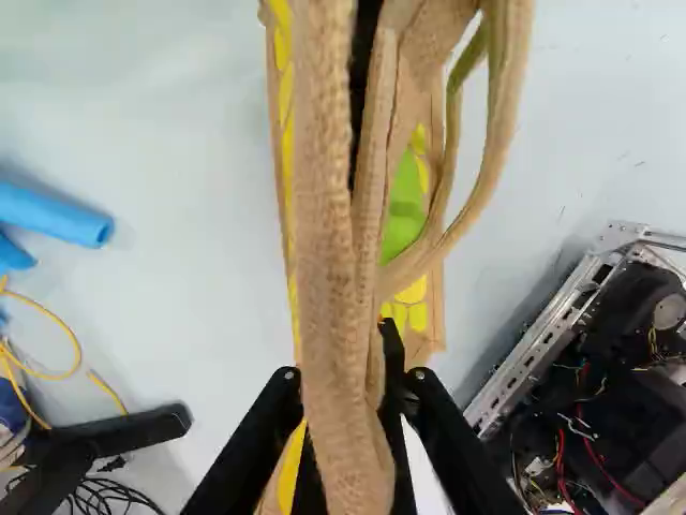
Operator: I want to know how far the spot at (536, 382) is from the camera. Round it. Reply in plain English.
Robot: Depth: 0.44 m.
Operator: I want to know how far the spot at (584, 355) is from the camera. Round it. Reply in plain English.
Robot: Depth: 0.41 m.
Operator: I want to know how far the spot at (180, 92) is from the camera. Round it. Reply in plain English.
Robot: Depth: 0.38 m.
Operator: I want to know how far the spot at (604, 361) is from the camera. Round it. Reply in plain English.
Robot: Depth: 0.39 m.
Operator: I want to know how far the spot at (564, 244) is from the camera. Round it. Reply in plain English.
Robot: Depth: 0.47 m.
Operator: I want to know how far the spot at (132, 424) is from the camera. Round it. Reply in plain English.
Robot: Depth: 0.50 m.
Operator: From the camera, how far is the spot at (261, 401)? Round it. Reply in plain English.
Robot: Roughly 0.11 m from the viewpoint.
